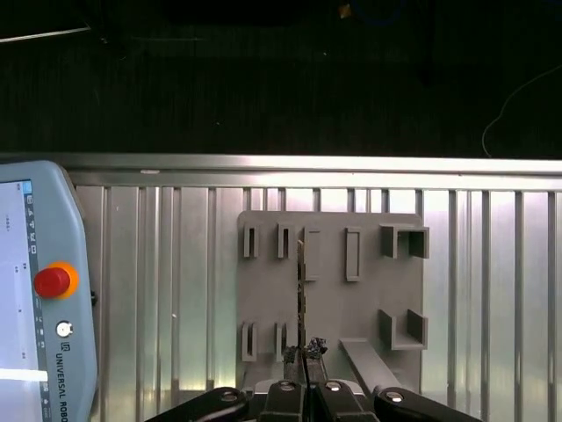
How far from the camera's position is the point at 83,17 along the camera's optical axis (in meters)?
1.015

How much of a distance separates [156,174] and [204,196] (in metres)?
0.059

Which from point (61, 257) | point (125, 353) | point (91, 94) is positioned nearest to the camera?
point (61, 257)

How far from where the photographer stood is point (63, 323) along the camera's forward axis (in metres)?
0.345

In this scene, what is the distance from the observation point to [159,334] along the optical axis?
0.392 meters

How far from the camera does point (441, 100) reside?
120.6cm

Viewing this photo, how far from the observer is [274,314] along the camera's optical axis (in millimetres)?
388

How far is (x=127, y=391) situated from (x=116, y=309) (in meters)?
0.095

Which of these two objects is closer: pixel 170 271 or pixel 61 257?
pixel 61 257

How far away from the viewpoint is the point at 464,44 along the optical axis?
1.216 metres

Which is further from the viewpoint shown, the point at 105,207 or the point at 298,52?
the point at 298,52

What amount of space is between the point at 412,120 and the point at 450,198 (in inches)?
35.17

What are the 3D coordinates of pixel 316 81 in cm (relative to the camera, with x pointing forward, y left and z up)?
(118.9, -12.6, 46.0)

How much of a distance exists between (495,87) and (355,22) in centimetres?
54.7

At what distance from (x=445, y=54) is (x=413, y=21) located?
0.163m

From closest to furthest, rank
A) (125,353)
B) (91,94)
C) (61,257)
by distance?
1. (61,257)
2. (125,353)
3. (91,94)

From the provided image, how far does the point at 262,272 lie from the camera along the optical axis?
15.32 inches

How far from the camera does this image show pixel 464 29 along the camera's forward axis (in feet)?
3.993

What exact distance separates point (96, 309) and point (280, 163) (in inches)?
10.45

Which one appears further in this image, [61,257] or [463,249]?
[463,249]

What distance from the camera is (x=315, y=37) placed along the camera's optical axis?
1193 millimetres

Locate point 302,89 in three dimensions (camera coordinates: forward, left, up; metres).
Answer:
(1.186, -0.077, 0.431)

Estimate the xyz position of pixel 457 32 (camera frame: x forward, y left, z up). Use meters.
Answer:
(1.215, -0.626, 0.648)
